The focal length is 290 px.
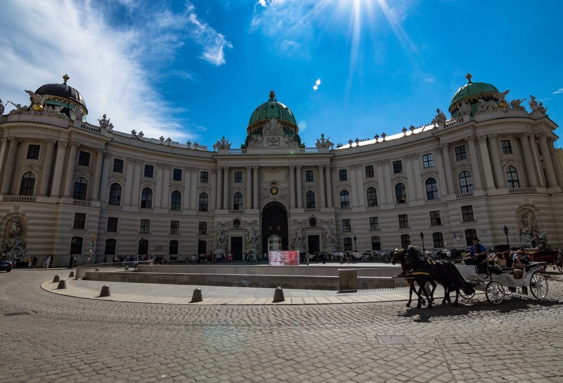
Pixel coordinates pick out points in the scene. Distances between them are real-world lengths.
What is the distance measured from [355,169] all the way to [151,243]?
113 feet

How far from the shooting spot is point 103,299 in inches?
529

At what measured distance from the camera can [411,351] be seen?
5.86 meters

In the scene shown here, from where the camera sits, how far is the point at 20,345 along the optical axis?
22.1 ft

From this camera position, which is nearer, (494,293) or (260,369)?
(260,369)

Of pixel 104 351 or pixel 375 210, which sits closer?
pixel 104 351

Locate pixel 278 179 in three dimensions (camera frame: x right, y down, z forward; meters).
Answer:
(-0.49, -2.08, 49.41)

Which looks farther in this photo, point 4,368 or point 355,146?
point 355,146

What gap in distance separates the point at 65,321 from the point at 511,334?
42.1 ft

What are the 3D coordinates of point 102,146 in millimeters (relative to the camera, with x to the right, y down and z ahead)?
(-25623, -6415, 40938)

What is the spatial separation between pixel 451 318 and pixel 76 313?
42.7ft

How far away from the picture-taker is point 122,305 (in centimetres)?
1212

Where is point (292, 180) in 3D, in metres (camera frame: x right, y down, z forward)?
(1.87, -1.87, 48.62)

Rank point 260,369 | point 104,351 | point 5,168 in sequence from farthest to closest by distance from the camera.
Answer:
point 5,168
point 104,351
point 260,369

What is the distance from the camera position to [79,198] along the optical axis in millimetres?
38625

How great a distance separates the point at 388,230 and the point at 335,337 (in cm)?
3986

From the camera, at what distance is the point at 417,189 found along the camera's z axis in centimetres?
4300

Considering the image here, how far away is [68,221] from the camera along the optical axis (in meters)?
35.8

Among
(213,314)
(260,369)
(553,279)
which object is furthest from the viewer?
(553,279)

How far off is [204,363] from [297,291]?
34.3ft

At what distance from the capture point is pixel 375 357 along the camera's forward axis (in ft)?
18.4

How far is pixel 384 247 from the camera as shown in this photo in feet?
143

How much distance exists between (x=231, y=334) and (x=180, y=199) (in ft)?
139
